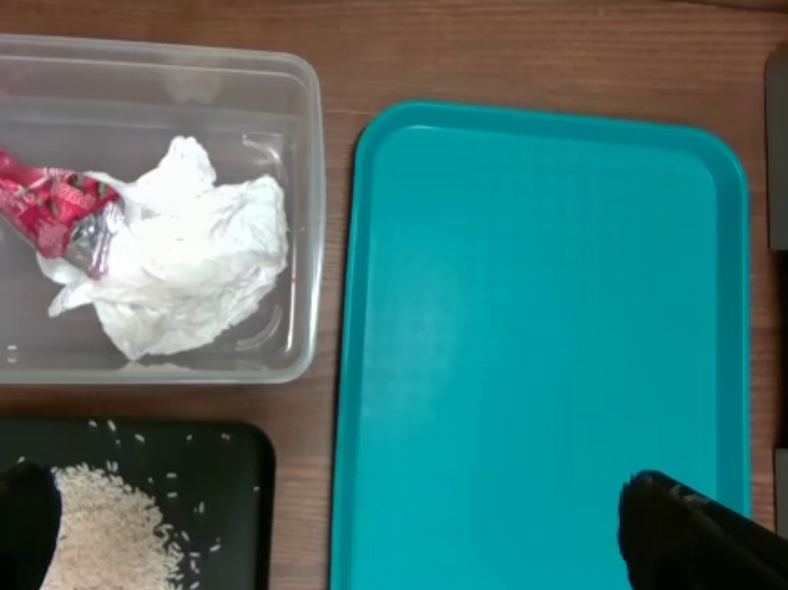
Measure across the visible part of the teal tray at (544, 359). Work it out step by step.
Physical size ~ 30.2 cm
Edge pixels: (343, 356), (747, 356)
Apparent size = 747 - 343 = 404 px
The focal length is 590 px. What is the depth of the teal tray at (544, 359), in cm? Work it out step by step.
Depth = focal length * physical size / apparent size = 590 * 30.2 / 404 = 44.1 cm
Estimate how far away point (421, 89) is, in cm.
44.7
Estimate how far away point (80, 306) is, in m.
0.40
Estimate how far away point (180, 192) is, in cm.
39.9
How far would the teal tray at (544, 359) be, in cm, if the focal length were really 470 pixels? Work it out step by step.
Depth = focal length * physical size / apparent size = 470 * 30.2 / 404 = 35.1 cm
